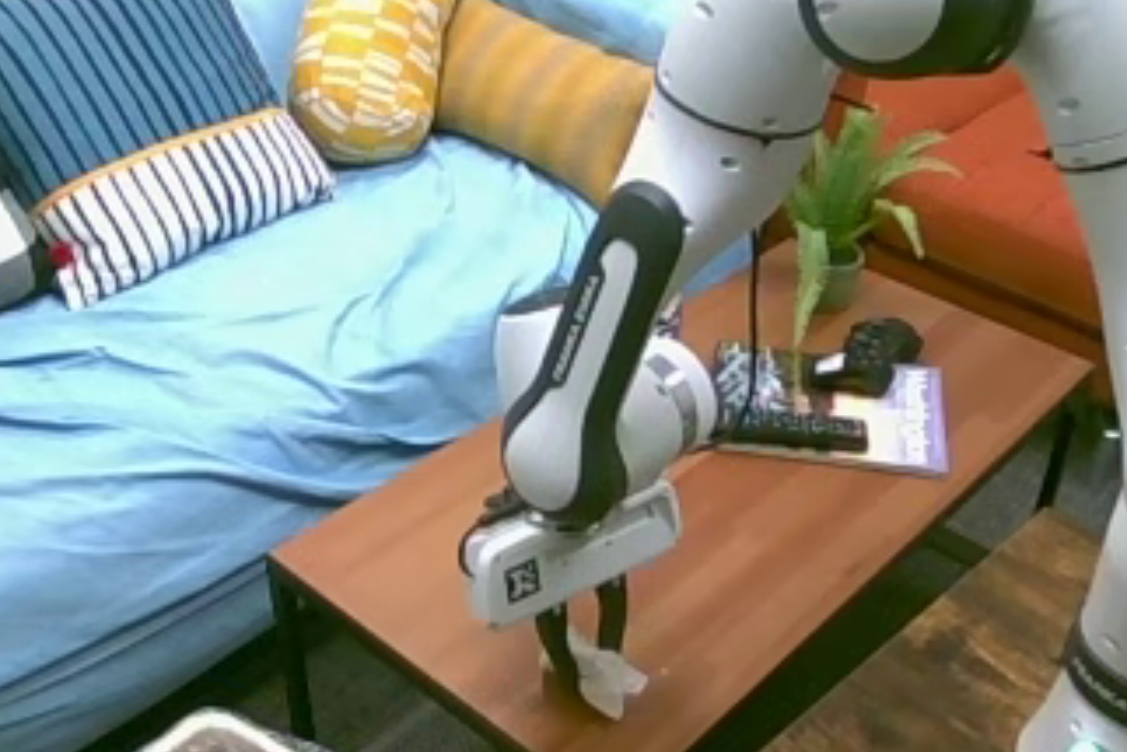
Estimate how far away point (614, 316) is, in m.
0.902
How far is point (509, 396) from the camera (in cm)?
106.9
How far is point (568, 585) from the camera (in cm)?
113.5
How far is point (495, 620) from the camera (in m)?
1.101
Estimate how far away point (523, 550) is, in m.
1.100
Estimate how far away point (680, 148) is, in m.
0.874
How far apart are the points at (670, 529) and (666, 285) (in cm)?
35.4
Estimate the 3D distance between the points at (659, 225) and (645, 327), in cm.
6.7
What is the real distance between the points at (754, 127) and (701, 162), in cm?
3.9
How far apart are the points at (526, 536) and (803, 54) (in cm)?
44.5
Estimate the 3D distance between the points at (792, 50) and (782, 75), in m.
0.016
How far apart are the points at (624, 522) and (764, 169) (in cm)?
38.2
